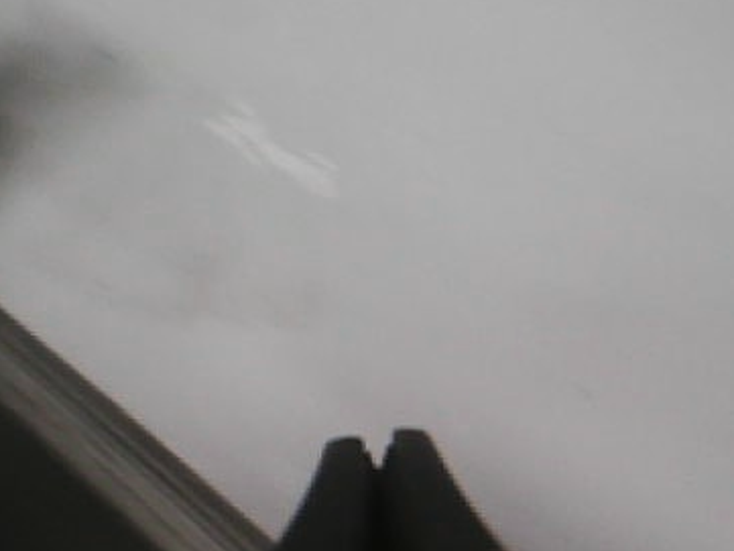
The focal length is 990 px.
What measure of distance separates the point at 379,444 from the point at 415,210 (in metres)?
0.053

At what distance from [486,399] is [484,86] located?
0.239ft

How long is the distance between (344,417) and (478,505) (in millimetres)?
34

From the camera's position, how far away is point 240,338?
0.225 metres

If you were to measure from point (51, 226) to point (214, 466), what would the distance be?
0.079 meters

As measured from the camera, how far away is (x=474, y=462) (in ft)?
0.662

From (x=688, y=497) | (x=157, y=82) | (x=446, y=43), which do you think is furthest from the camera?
(x=157, y=82)

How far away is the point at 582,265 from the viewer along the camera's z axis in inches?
8.24

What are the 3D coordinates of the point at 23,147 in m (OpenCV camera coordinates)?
(-0.090, -0.034, 0.263)

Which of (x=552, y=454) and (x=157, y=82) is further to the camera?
(x=157, y=82)

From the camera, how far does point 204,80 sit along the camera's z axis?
25.3cm

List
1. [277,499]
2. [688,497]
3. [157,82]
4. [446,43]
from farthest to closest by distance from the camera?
1. [157,82]
2. [446,43]
3. [277,499]
4. [688,497]

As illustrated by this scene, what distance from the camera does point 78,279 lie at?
0.244m

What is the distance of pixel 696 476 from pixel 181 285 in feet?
0.396

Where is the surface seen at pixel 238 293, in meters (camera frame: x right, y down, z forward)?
(-0.030, 0.004, 0.230)

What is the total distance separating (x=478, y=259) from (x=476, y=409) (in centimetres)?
3.3

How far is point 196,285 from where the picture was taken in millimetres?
234

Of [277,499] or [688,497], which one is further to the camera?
[277,499]

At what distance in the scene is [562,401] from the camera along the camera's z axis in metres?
0.202

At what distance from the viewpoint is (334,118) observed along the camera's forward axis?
23.8cm

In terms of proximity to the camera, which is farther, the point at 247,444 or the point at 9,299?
the point at 9,299

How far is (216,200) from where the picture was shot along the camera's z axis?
24.1cm

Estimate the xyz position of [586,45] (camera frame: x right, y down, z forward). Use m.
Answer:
(0.050, -0.052, 0.224)
